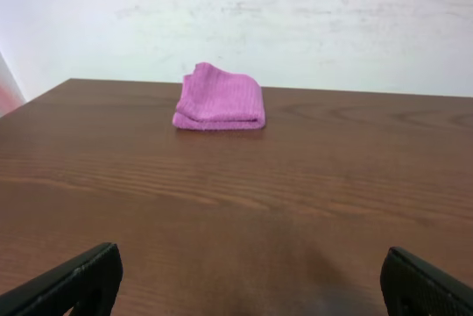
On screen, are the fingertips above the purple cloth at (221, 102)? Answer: no
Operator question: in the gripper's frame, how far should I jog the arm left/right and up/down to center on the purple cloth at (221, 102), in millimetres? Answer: left: 47 millimeters, down: 56 millimeters
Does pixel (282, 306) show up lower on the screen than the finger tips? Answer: yes
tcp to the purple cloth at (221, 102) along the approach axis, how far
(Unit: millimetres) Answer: roughly 406 millimeters
